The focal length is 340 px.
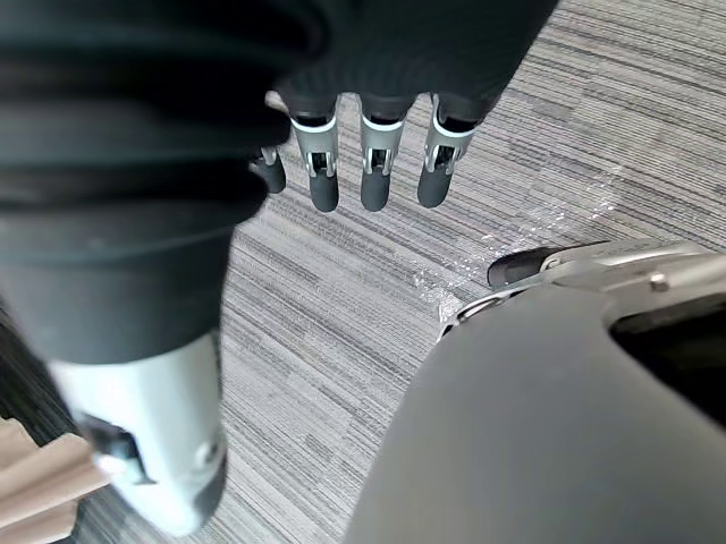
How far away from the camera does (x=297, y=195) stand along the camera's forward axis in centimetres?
67.3

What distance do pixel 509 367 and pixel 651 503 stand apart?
0.052 metres

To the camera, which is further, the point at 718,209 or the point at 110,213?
the point at 718,209

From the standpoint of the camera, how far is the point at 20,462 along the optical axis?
2.282ft

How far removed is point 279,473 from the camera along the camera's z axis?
71.4 centimetres

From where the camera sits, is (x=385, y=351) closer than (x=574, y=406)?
No

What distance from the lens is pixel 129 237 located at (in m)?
0.047

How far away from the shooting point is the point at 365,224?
0.616m

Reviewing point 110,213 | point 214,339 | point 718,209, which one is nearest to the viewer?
point 110,213

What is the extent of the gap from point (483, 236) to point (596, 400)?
0.479 meters

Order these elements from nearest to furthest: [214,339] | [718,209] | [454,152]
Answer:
[214,339] → [454,152] → [718,209]

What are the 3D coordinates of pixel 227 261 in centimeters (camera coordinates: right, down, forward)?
(-2.3, -0.4, 6.3)

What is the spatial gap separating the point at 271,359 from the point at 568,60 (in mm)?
710

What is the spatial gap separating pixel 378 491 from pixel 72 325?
0.293ft

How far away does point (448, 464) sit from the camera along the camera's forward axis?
3.72 inches

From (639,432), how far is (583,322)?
0.180ft

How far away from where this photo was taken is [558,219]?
0.495m

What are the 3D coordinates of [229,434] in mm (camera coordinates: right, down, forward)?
(-277, 334, 765)

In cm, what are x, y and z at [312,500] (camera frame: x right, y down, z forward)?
(-8.2, 43.0, 68.4)

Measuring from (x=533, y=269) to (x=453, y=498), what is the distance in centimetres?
45.3

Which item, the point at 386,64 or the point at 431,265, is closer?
the point at 386,64

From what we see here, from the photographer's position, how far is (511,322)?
0.463 ft

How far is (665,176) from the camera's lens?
44.7 cm
